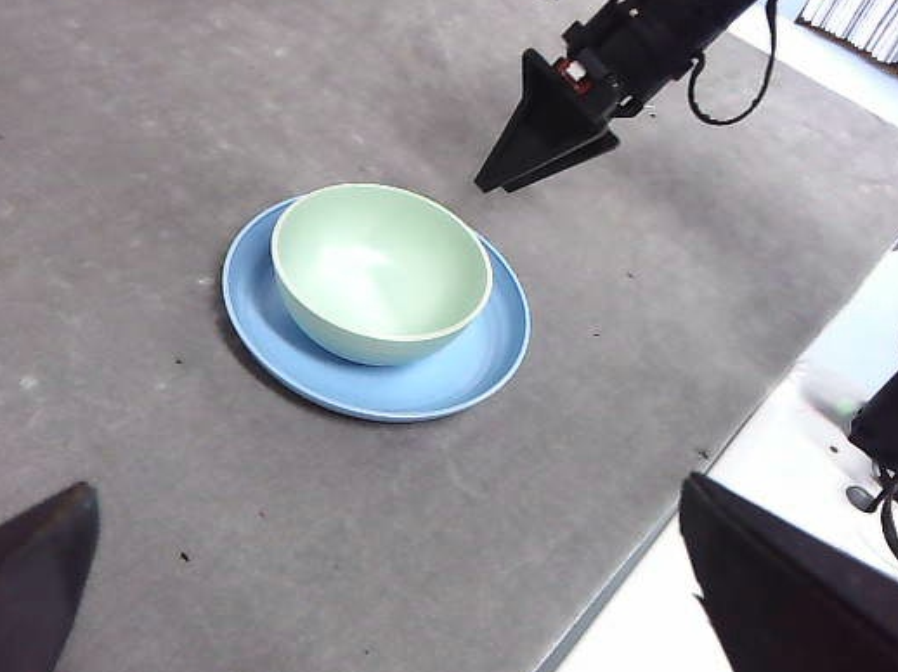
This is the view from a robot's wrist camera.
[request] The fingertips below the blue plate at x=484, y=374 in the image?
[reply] Yes
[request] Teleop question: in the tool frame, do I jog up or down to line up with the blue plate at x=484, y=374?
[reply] Down
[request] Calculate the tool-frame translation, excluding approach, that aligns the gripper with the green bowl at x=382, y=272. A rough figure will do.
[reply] 1 centimeter to the left, then 10 centimeters down
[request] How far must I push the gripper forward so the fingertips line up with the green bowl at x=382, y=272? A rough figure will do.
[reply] About 42 centimeters
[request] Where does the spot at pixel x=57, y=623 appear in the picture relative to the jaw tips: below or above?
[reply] Below
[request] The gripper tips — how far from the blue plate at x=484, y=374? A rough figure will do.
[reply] About 37 centimeters
